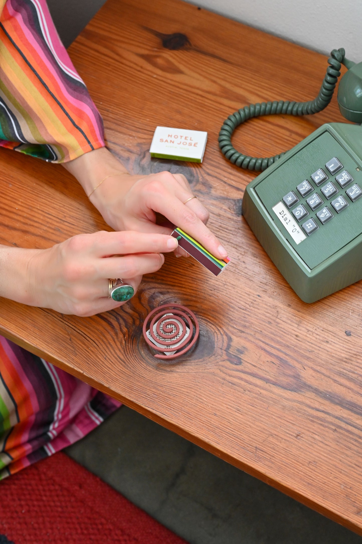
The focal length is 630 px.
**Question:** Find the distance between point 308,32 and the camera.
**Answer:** 80.1 centimetres.

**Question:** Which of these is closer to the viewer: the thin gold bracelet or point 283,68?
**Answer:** The thin gold bracelet.

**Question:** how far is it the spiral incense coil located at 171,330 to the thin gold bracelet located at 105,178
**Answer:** 18.3 centimetres.

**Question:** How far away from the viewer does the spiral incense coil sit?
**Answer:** 61.9 centimetres.

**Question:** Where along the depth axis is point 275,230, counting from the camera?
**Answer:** 62.4 centimetres.

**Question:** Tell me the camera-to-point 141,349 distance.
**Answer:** 61.8 centimetres.

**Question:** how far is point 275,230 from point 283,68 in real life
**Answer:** 26.6 centimetres.

